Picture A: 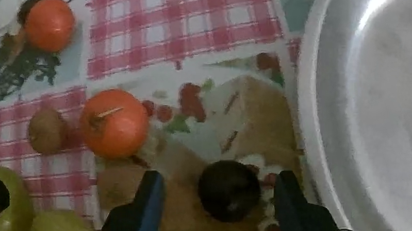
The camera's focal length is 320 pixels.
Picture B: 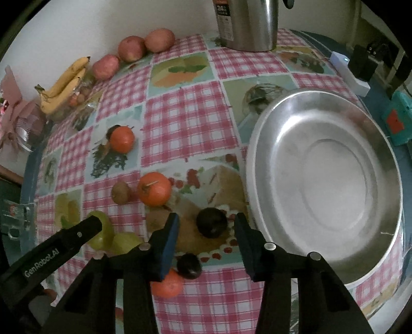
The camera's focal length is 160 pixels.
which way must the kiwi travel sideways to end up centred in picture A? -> right
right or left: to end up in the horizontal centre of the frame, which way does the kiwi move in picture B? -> right
